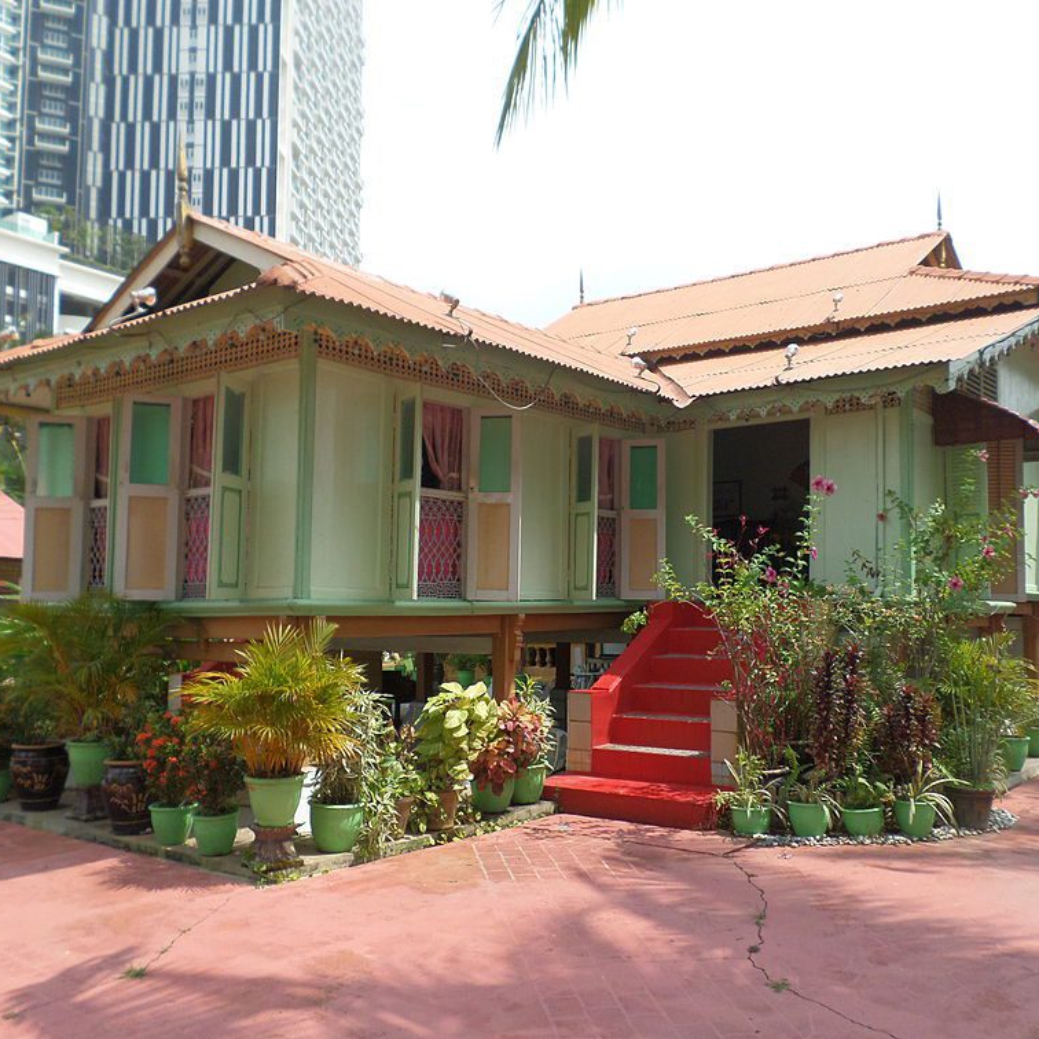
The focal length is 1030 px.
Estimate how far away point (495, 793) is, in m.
8.227
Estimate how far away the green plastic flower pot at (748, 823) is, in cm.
779.7
